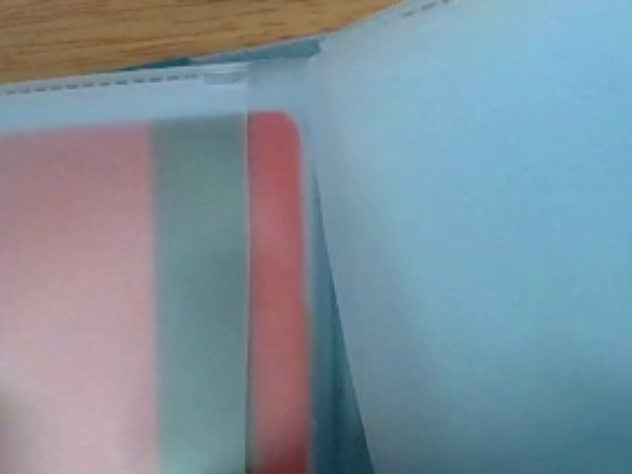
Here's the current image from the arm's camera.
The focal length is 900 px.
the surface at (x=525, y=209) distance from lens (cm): 8.4
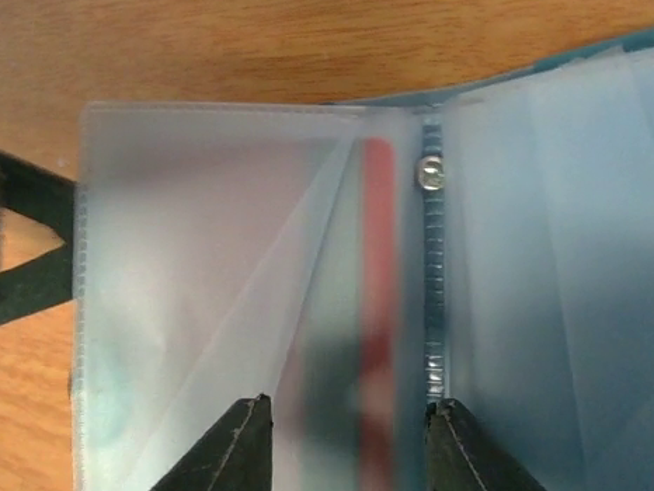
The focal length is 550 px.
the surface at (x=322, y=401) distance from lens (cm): 10.7
